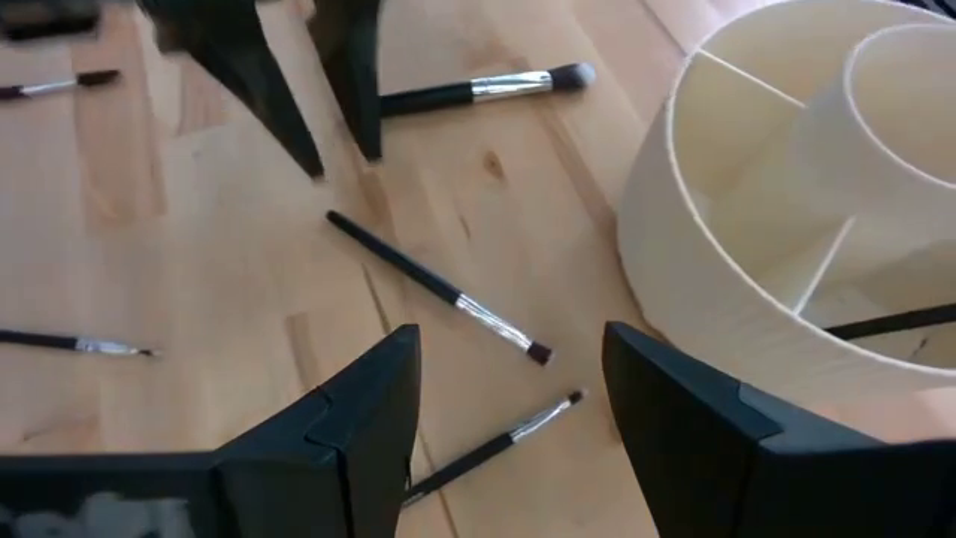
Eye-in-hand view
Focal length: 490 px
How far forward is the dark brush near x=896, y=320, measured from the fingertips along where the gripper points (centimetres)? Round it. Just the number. 6
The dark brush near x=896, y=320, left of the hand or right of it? right
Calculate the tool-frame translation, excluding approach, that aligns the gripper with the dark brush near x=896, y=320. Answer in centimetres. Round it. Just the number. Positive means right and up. 14, -2
